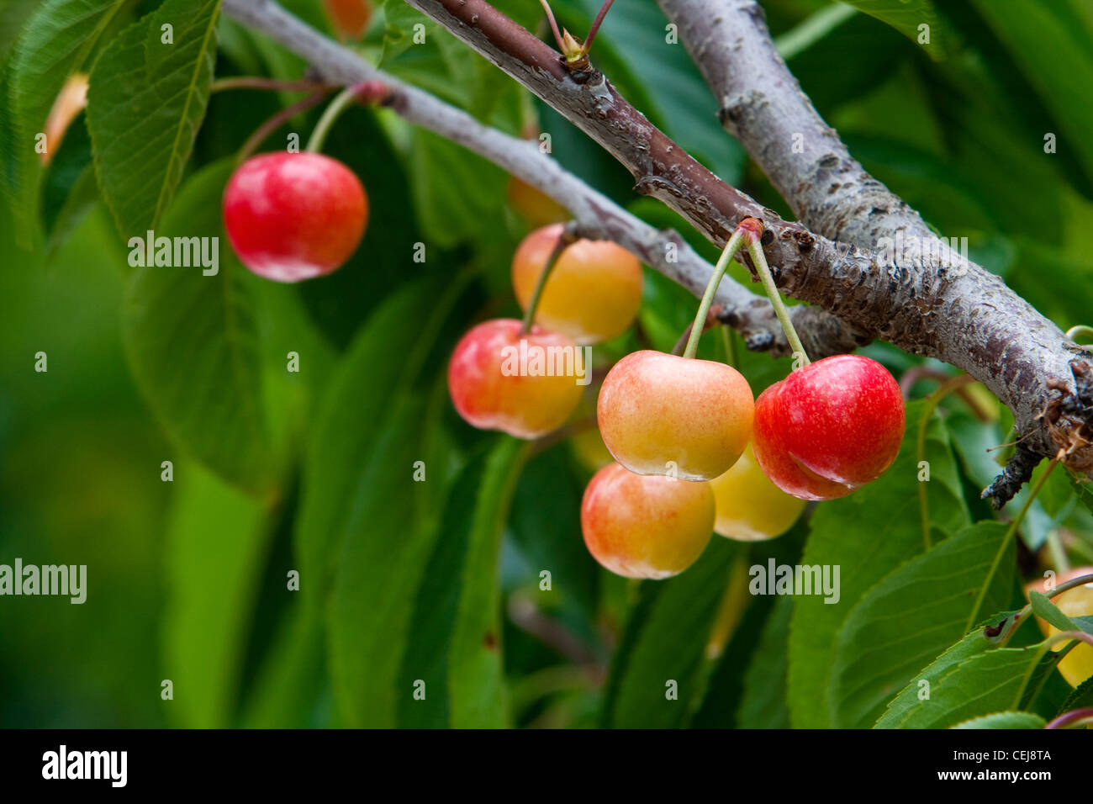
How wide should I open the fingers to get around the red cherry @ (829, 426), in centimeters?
Somewhere near 2.3 centimetres.
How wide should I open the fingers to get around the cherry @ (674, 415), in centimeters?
Somewhere near 2.2 centimetres.
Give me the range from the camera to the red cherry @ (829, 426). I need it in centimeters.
21.3 centimetres.
